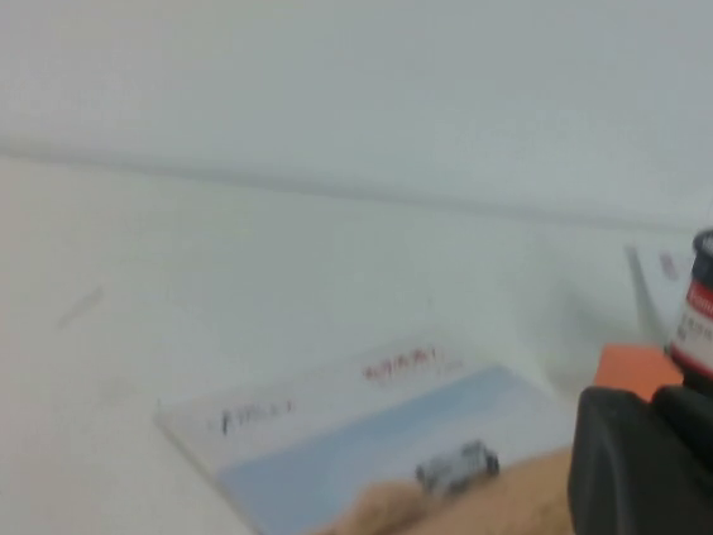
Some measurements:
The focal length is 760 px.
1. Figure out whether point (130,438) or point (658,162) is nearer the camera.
Point (130,438)
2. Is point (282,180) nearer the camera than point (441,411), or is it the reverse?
Point (441,411)
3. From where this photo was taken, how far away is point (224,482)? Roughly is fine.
39 cm
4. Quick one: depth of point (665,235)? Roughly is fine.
81 cm
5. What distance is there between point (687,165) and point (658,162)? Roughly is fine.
3 cm
